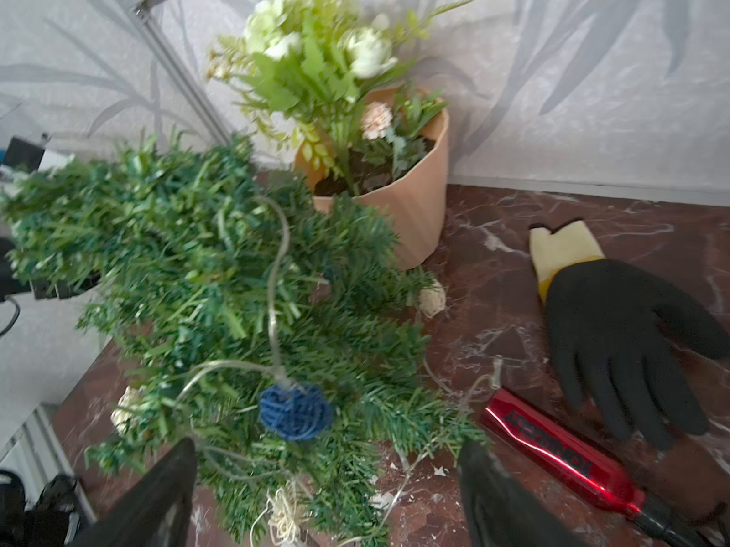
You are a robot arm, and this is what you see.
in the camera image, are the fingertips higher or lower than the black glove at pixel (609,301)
lower

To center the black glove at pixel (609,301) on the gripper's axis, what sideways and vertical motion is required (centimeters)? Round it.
30 cm right, then 8 cm down

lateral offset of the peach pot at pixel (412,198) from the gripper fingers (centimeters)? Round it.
10 cm right

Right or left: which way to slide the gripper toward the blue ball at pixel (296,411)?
left

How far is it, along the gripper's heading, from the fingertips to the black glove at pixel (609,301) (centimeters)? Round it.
about 22 cm

